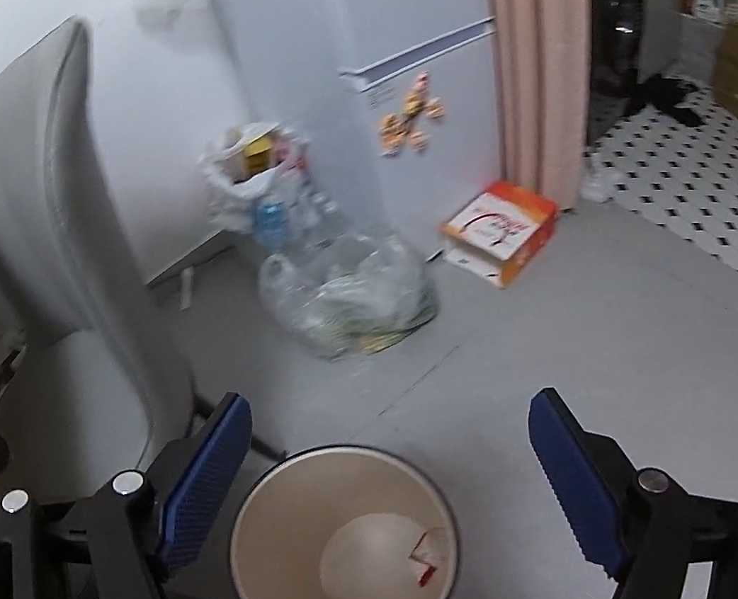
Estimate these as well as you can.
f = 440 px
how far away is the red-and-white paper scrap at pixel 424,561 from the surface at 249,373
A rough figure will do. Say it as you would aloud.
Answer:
Sixty-seven centimetres.
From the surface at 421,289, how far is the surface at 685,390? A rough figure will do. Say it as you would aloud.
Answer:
Sixty-five centimetres.
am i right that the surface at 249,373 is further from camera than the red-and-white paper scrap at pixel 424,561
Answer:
Yes.
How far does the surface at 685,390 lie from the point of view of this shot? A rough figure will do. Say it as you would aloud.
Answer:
Seventy-seven centimetres.
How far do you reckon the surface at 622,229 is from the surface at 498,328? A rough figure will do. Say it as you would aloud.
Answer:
Fifty-three centimetres.
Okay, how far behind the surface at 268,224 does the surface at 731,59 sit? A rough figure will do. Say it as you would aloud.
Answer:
Thirty-two centimetres.
